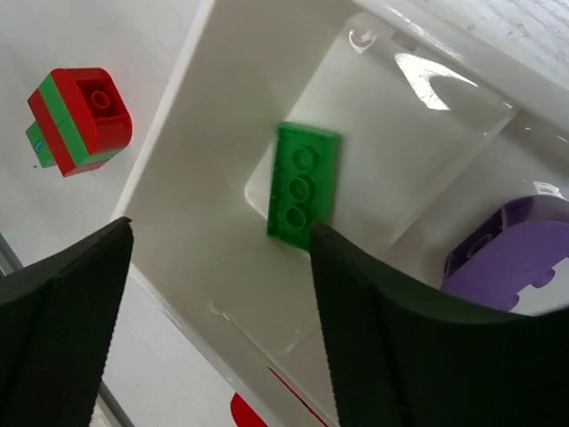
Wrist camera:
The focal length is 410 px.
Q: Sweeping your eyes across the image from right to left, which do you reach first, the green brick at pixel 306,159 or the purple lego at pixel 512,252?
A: the purple lego
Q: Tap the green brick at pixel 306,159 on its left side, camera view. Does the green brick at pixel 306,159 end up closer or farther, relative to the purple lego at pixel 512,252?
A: closer
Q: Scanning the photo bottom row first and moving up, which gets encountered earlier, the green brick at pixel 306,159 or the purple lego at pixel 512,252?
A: the purple lego
